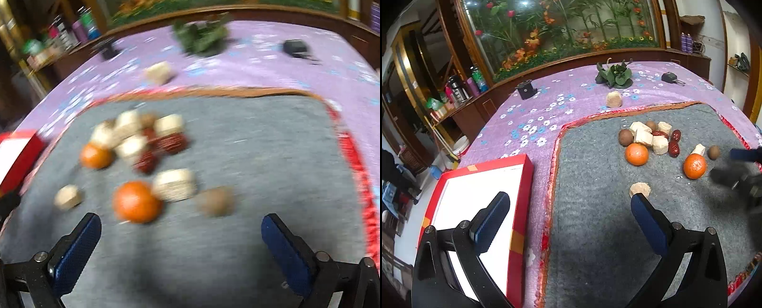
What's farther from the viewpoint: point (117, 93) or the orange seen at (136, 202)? Point (117, 93)
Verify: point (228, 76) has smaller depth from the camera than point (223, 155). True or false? False
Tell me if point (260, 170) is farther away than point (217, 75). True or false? False
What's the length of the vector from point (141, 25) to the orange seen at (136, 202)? Approximately 1.460 metres
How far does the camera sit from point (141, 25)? Approximately 1.164 metres
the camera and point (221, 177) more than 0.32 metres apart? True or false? False
